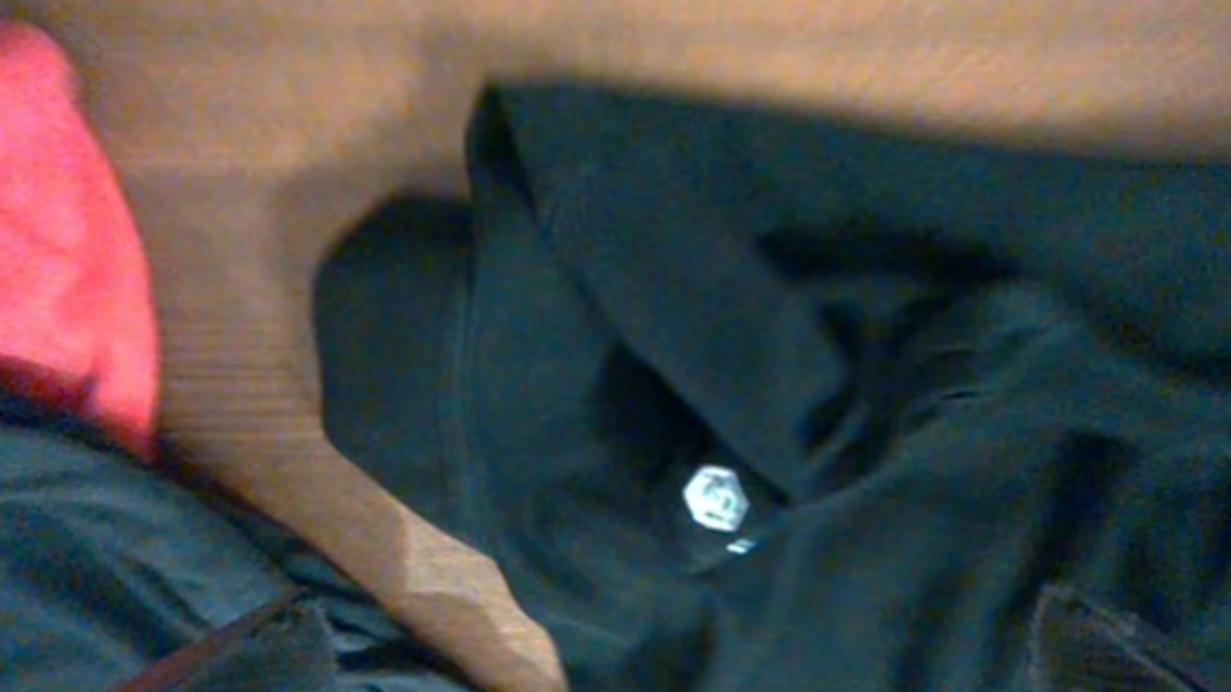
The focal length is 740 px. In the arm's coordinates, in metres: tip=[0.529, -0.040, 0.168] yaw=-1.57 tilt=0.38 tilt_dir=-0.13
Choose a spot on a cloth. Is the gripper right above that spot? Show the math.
Cloth: at (59, 329)
Going straight down, the gripper lands at: (660, 422)
Gap right in the image ≈ -0.194 m
Gap up in the image ≈ 0.031 m
Image right, in the arm's axes = (cos(yaw), sin(yaw)) = (cos(-1.57), sin(-1.57)) = (0.001, -1.000)
Image up, in the arm's axes = (-sin(yaw), cos(yaw)) = (1.000, 0.001)
Move = gap right · image right + gap up · image up = -0.194 · (0.001, -1.000) + 0.031 · (1.000, 0.001) = (0.031, 0.194) m
New position = tip + move = (0.529, -0.040) + (0.031, 0.194) = (0.560, 0.154) m
Length of the move = √(0.031² + 0.194²) = 0.196 m
Lined up (within 0.02 m)? 0.196 ≥ 0.02, so no
